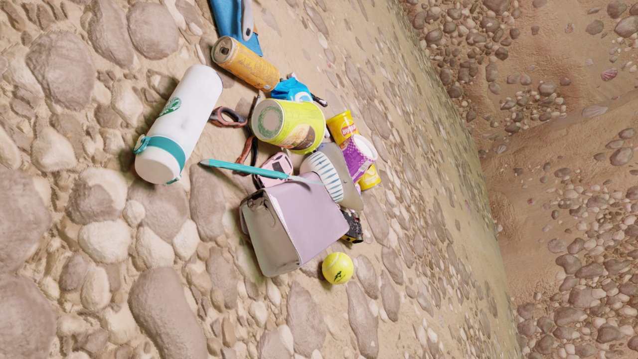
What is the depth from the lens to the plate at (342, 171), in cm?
101.6
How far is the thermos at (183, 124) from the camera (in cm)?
67.6
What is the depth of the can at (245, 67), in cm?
90.5
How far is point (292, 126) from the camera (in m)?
0.838
